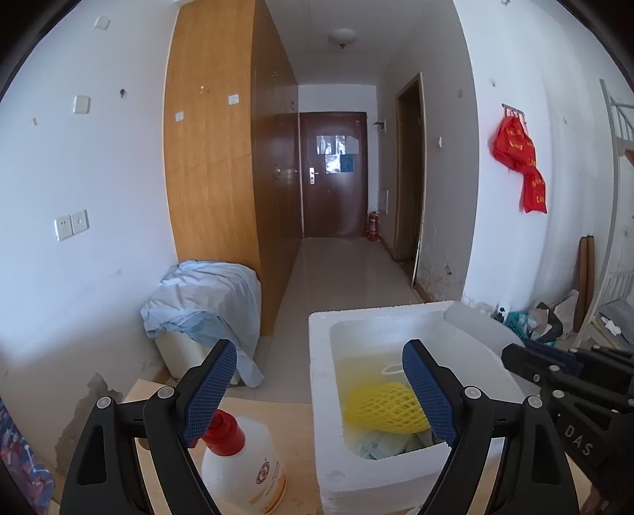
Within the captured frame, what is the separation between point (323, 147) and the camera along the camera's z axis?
3339mm

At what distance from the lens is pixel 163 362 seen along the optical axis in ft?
3.914

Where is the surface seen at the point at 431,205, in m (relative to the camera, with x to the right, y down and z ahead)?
(0.913, -0.568, 1.766)

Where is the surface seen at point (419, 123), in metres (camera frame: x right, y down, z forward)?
(1.081, -1.625, 2.062)

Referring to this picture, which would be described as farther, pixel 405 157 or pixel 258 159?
pixel 405 157

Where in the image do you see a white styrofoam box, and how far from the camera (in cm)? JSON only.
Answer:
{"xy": [323, 400], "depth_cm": 15.1}

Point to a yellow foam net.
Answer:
[382,406]

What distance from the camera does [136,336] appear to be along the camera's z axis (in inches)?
38.78

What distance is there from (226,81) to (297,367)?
173.5 centimetres

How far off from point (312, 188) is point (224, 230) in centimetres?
253.1

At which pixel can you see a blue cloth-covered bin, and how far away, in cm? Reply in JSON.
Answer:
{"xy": [206, 305], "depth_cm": 102.8}

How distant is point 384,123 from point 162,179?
2.828 m

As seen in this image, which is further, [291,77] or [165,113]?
[291,77]

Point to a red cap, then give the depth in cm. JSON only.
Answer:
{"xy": [226, 437], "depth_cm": 11.8}

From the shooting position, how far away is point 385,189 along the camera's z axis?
10.215 ft

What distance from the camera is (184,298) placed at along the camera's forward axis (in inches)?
42.69

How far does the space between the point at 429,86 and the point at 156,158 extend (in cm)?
202.8

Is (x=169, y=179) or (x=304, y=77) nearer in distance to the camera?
(x=169, y=179)

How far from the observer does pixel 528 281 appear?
4.274 ft

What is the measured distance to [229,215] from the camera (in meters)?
1.316

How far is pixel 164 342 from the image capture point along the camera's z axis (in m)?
1.059
